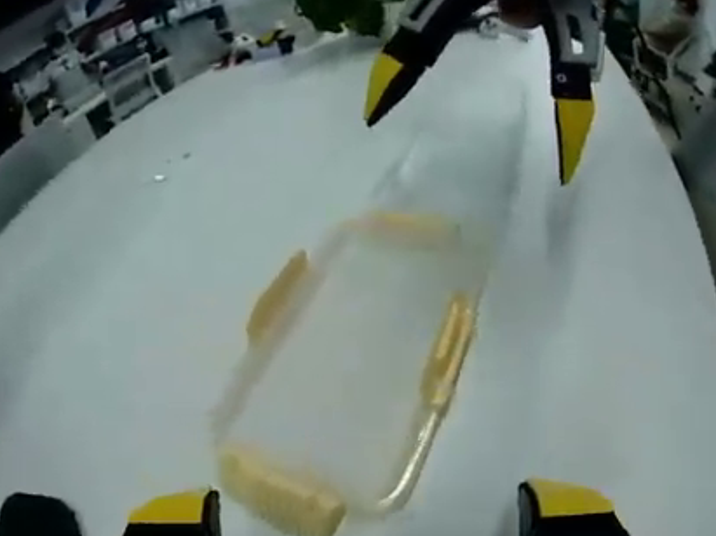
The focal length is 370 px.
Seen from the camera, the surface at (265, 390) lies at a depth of 18.9 centimeters.
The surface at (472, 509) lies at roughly 12.9 centimeters from the camera.
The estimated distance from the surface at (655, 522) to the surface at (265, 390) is 21.7 centimeters.
